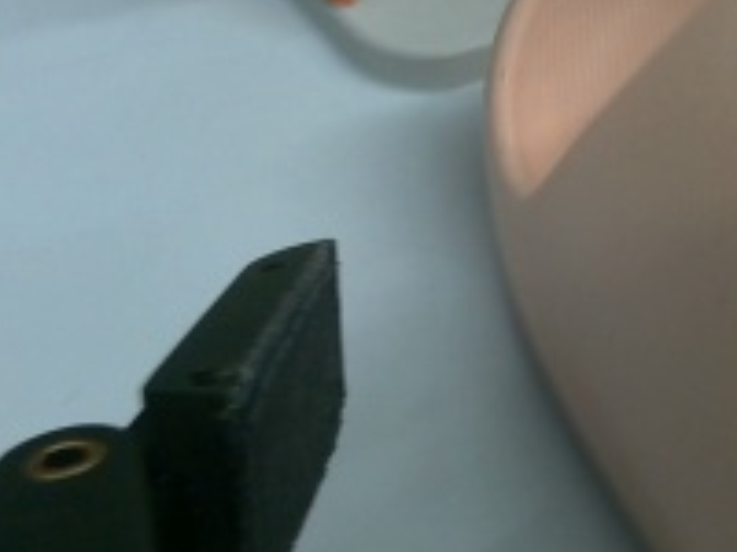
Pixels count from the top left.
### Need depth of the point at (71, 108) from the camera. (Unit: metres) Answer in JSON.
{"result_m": 0.204}

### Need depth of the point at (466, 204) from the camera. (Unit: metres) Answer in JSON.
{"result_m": 0.193}

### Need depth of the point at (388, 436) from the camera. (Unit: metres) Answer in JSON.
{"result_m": 0.154}

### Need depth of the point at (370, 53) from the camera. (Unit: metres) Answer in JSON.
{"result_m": 0.216}

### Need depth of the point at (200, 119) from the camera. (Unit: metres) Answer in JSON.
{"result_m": 0.205}

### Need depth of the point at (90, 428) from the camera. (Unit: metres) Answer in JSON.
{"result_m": 0.076}

